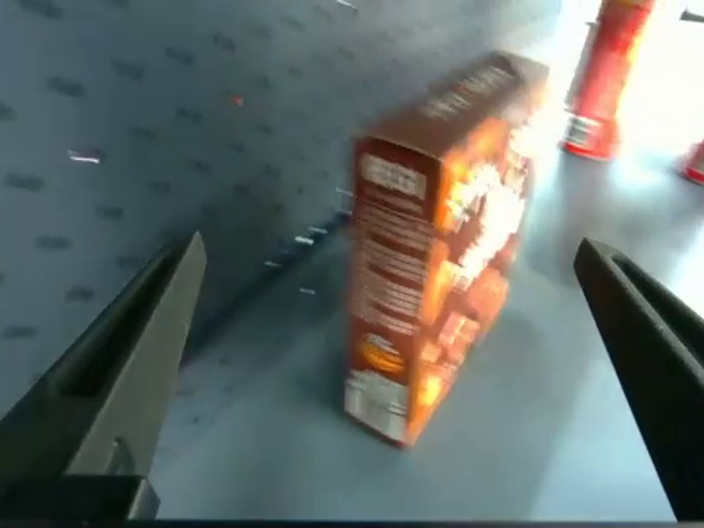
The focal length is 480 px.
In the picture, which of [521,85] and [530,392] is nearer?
[521,85]

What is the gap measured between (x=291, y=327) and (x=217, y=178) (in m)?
0.12

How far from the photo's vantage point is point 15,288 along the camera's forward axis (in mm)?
172

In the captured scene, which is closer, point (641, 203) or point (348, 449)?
point (348, 449)

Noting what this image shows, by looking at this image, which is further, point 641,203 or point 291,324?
point 641,203

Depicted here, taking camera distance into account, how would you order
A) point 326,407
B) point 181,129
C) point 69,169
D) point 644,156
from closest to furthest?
1. point 69,169
2. point 181,129
3. point 326,407
4. point 644,156

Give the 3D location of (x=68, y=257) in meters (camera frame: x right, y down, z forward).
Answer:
(-0.109, -0.002, 0.185)

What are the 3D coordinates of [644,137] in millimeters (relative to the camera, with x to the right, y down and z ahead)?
(378, -164, 612)

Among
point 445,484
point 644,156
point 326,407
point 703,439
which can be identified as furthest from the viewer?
point 644,156

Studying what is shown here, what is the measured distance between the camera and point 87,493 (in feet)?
0.20

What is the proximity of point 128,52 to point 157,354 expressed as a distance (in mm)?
135

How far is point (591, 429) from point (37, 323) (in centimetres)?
27.7

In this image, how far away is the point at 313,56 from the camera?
26.8cm

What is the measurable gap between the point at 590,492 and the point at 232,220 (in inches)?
9.06

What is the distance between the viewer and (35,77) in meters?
0.16

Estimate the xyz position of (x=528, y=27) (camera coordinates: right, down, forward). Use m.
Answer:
(0.206, -0.275, 0.556)

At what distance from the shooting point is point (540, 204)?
48.0cm

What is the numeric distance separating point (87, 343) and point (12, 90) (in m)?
0.11

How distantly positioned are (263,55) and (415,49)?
0.16 meters

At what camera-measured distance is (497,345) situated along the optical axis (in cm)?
32.1

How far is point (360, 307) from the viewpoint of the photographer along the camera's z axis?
0.22m

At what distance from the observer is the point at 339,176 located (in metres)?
0.33

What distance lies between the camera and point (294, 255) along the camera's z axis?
0.32 m
